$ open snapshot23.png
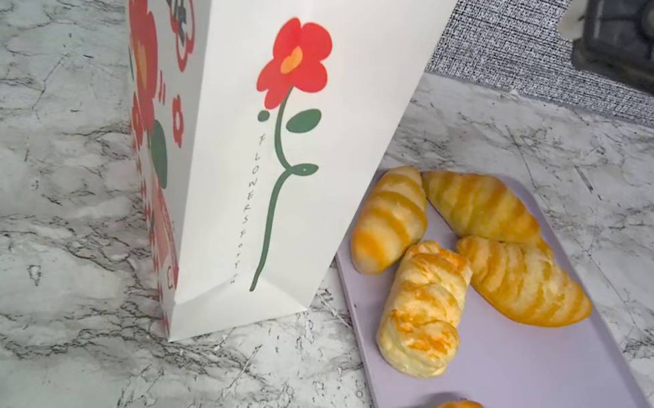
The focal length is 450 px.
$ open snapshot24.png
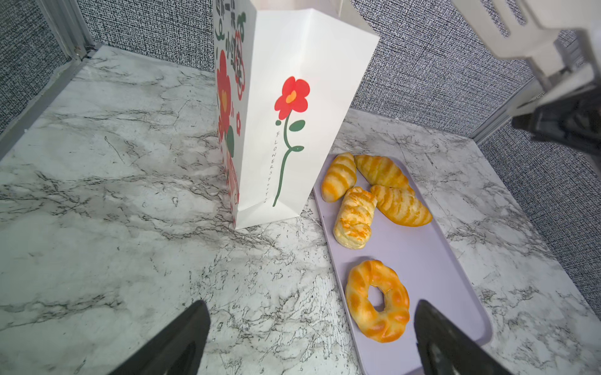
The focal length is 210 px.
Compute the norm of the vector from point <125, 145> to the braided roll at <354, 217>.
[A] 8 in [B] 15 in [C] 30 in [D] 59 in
[B]
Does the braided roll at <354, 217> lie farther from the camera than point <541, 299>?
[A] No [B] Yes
[A]
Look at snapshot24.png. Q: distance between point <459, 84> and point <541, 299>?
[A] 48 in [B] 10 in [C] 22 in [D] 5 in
[C]
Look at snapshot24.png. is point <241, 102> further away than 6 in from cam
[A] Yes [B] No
[A]
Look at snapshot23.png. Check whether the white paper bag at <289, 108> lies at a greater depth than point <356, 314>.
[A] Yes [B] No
[B]
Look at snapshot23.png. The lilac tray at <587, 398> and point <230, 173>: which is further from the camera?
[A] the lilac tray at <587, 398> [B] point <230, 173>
[A]
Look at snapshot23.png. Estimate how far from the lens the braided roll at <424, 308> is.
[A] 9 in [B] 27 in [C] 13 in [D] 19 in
[C]
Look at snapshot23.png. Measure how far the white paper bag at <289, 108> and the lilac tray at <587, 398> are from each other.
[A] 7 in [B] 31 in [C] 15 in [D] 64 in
[C]
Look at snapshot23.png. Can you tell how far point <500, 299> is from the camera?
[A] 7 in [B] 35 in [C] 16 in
[C]
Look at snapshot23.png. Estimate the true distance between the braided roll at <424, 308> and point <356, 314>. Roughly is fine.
2 in
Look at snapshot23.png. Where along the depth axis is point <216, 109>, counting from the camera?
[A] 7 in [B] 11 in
[A]
